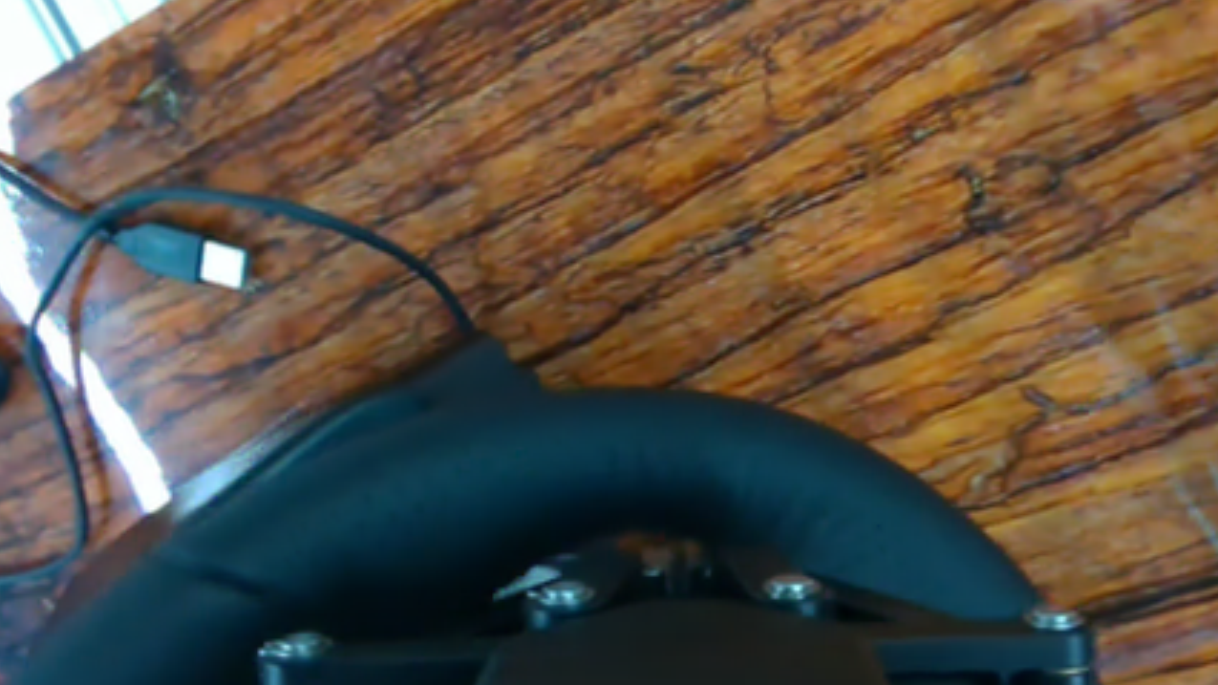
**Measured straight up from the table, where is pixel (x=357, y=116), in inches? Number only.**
0.0

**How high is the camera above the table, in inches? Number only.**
13.6

